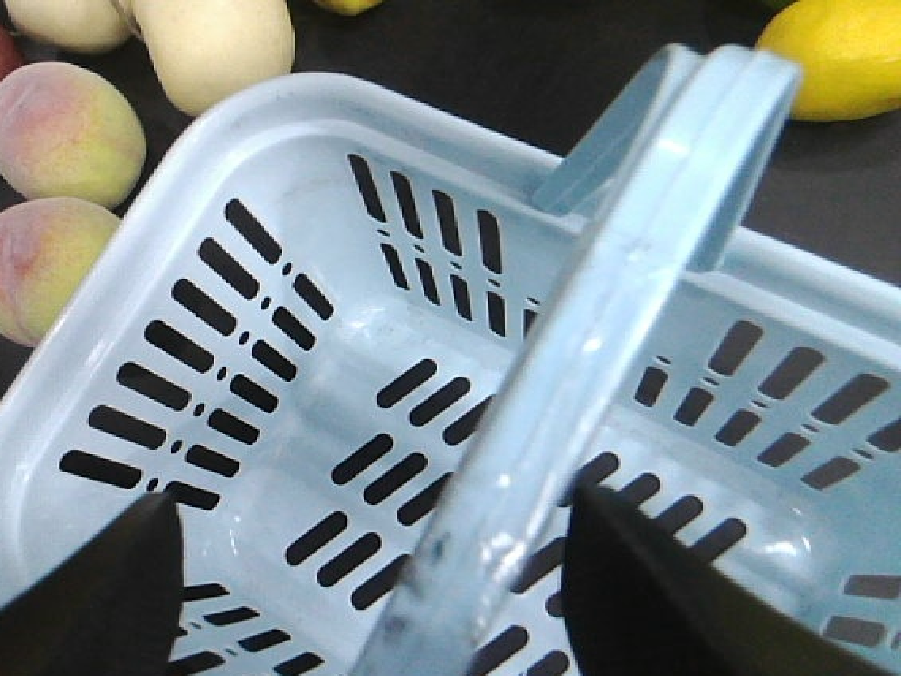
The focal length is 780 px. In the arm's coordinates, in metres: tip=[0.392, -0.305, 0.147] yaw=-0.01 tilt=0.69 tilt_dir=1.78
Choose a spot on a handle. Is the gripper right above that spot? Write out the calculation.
Handle: at (585, 364)
Where the gripper would land: (462, 569)
Offset right in the picture ≈ 0.031 m
Offset up in the picture ≈ 0.022 m
Picture right, in the arm's axes = (cos(yaw), sin(yaw)) = (cos(-0.01), sin(-0.01)) = (1.000, -0.010)
Picture up, in the arm's axes = (-sin(yaw), cos(yaw)) = (0.010, 1.000)
Move = offset right * picture right + offset up * picture up = 0.031 * (1.000, -0.010) + 0.022 * (0.010, 1.000) = (0.031, 0.022) m
Target = tip + move = (0.392, -0.305) + (0.031, 0.022) = (0.423, -0.283) m
Distance to move = sqrt(0.031^2 + 0.022^2) = 0.038 m
Lined up (within 0.02 m)? 0.038 >= 0.02, so no
